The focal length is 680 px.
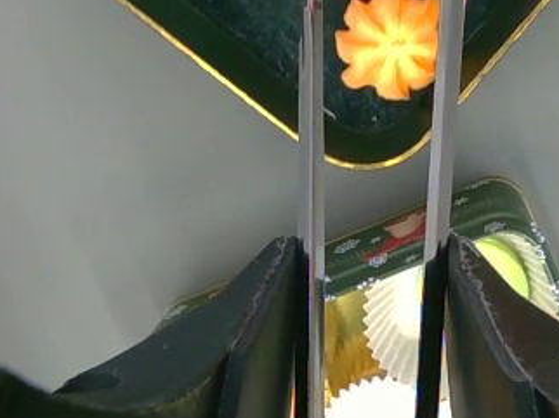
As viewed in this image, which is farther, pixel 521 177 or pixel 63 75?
pixel 63 75

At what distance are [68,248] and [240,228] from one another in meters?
0.080

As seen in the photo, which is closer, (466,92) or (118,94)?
(466,92)

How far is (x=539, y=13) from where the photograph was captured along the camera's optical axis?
0.712 ft

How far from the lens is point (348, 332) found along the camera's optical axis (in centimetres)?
27.2

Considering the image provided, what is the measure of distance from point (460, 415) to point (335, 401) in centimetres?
17.1

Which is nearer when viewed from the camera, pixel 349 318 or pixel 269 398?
pixel 269 398

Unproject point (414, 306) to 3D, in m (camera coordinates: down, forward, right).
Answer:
(0.037, 0.254, 0.051)

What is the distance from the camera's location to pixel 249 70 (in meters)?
0.259

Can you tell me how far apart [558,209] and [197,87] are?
0.154m

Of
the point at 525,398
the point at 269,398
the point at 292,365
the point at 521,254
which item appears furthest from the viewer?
the point at 521,254

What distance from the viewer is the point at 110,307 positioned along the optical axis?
0.324 m

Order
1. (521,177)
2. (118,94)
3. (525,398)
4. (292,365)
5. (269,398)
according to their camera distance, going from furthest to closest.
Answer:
(118,94) → (521,177) → (292,365) → (269,398) → (525,398)

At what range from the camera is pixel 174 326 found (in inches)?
3.93

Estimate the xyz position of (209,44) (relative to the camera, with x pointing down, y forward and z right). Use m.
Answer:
(-0.062, 0.255, -0.026)

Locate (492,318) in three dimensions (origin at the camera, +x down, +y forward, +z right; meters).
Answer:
(0.016, 0.096, 0.031)

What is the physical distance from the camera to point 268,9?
0.258m

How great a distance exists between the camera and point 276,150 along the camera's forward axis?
0.280 meters

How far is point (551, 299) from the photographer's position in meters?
0.223

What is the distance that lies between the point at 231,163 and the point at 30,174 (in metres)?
0.090

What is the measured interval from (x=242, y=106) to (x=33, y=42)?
89mm

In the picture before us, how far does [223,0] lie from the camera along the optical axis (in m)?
0.260

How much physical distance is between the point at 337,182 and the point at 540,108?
0.086 metres
